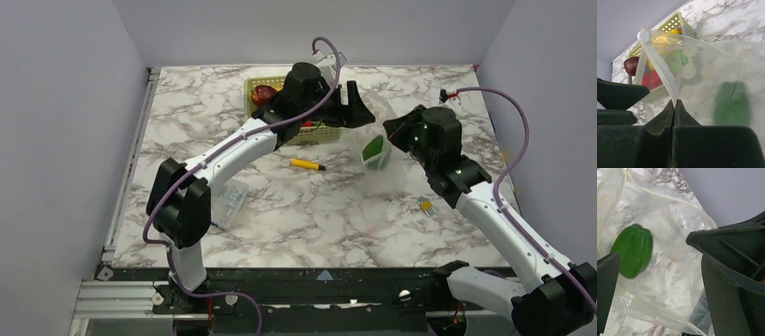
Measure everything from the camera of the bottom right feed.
[request] State the lateral offset of the zip-top bag @ (669,274) with respect to the gripper tips.
[reply] 0.016 meters to the right, roughly.
[request] Sideways adjustment for the green pepper @ (632,255)?
[reply] Maybe 0.049 meters to the left.
[request] Distance from the jaw tips to the zip-top bag @ (669,274) along the approach axis?
[reply] Around 0.138 meters forward.
